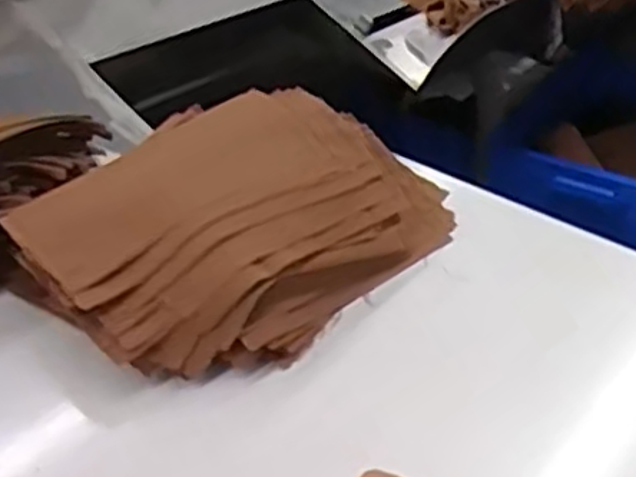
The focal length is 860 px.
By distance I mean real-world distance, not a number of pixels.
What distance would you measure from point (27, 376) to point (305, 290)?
0.576 feet

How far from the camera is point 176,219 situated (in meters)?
0.571

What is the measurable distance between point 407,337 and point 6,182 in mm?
302

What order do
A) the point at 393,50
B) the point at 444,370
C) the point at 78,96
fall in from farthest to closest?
the point at 393,50, the point at 78,96, the point at 444,370

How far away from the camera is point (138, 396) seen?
559 mm

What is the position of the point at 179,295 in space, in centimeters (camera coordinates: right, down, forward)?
(-8.4, 3.5, 55.9)

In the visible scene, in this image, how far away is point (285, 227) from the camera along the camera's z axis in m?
0.591

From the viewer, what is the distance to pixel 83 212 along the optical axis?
58.8 centimetres

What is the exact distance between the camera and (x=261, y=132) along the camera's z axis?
64.8cm

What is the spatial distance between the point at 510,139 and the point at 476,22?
329 millimetres

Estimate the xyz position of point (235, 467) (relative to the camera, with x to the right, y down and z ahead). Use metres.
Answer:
(-0.049, 0.142, 0.560)

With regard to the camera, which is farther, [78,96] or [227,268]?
[78,96]

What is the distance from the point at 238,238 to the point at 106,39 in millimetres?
518

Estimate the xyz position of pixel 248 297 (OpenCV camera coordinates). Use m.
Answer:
(-0.042, 0.036, 0.557)

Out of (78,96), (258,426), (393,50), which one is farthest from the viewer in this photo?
(393,50)

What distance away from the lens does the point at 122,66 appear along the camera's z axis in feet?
3.487

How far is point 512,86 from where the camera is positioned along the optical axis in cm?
150.5

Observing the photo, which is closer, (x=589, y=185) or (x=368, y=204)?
(x=368, y=204)

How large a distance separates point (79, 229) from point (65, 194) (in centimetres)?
3.7

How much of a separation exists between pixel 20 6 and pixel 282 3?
1.058 ft

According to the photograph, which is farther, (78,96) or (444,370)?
(78,96)

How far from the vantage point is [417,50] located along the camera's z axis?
1.178 metres

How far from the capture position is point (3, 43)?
3.209ft
